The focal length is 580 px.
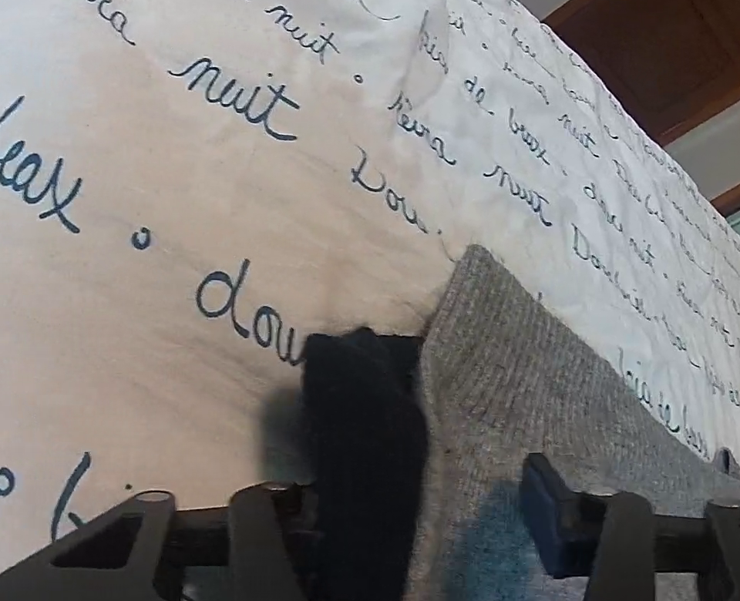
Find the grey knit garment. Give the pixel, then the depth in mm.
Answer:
(532, 399), 192 mm

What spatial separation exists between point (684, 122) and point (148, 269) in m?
2.838

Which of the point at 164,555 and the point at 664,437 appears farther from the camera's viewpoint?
the point at 664,437

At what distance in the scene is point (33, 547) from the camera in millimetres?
90

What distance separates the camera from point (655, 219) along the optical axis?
411 millimetres

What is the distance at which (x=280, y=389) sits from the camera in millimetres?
141

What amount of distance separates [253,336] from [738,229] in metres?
1.641

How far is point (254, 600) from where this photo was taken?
6.6cm

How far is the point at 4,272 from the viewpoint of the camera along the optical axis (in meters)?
0.107

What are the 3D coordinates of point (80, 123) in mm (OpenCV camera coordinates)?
(-76, -46, 131)

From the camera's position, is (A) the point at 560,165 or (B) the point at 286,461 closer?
(B) the point at 286,461

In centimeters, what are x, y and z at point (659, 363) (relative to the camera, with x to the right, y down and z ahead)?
(16.5, 3.5, 29.9)

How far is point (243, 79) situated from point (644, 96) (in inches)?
102.71

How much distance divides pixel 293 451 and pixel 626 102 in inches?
105.06

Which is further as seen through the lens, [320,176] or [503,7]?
[503,7]

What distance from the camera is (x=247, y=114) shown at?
172mm

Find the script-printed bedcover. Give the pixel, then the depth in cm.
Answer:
(108, 139), 13.5 cm

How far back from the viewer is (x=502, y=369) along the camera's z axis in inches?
7.32

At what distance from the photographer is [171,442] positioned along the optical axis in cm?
11.8
